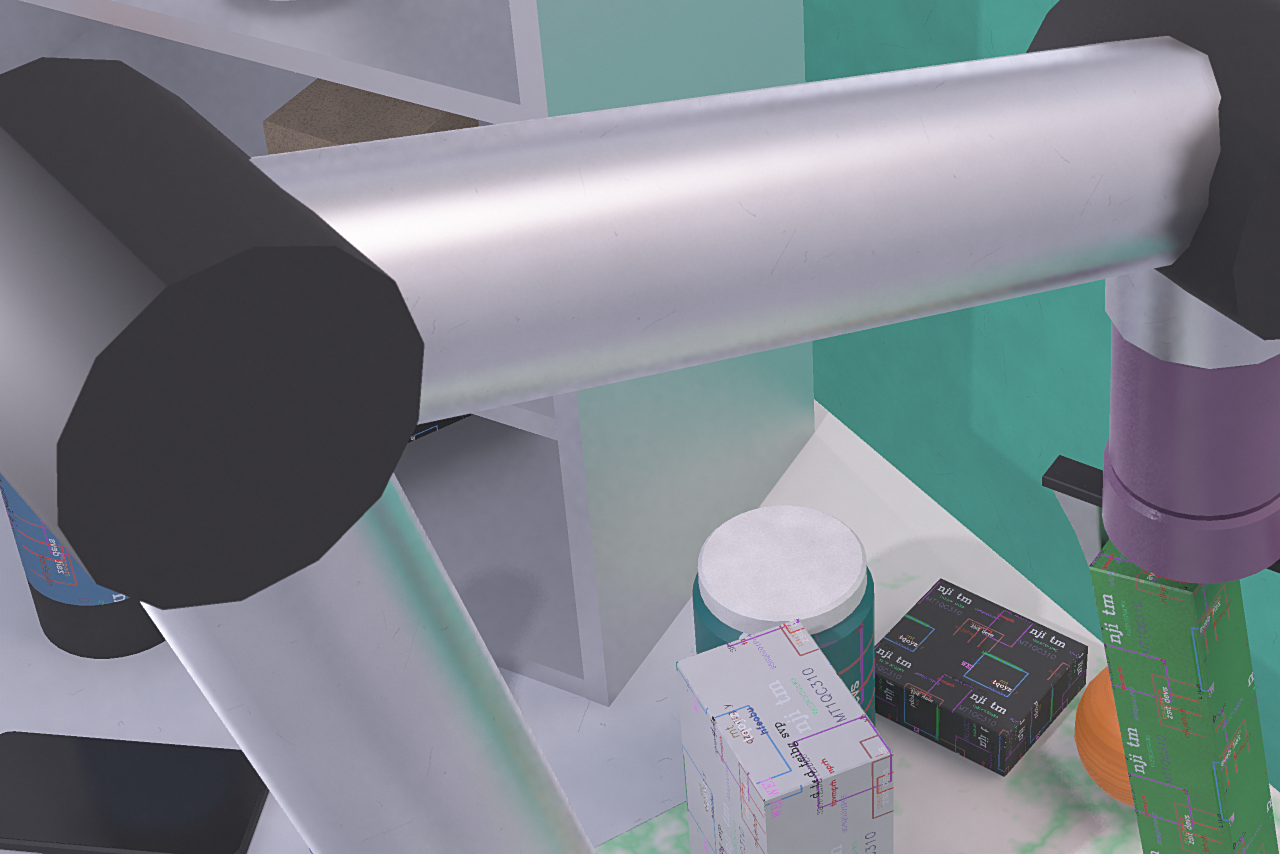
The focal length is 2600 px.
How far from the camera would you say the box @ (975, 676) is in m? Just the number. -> 1.30
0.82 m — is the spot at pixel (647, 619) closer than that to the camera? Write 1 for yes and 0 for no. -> 0
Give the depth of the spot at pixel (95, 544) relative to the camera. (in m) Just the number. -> 0.60
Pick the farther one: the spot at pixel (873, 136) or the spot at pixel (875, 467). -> spot at pixel (875, 467)
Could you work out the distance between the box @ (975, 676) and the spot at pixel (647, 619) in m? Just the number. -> 0.17
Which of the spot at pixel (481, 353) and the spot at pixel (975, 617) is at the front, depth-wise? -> spot at pixel (481, 353)
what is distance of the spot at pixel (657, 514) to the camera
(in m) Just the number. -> 1.33
